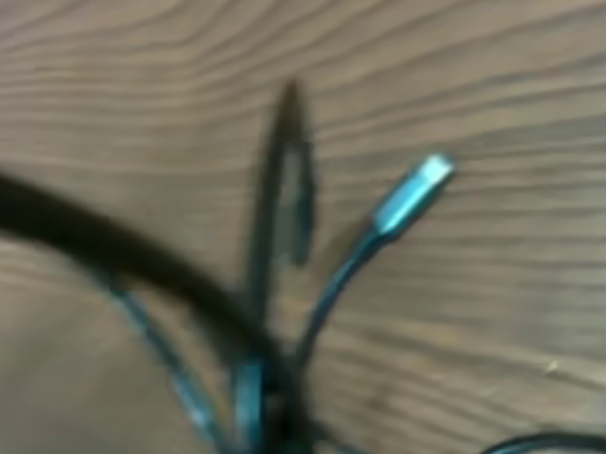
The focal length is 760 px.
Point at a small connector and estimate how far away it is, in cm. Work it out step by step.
Pixel: (404, 206)
Opposite edges: (375, 233), (448, 160)
Apparent size = √((448 - 375)² + (233 - 160)²) = 103 px
Real size ≈ 3.3 cm
Depth = focal length × real size / apparent size = 760 × 3.3 / 103 = 24.3 cm
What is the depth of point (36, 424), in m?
0.342
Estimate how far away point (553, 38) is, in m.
0.220
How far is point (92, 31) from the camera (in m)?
0.353
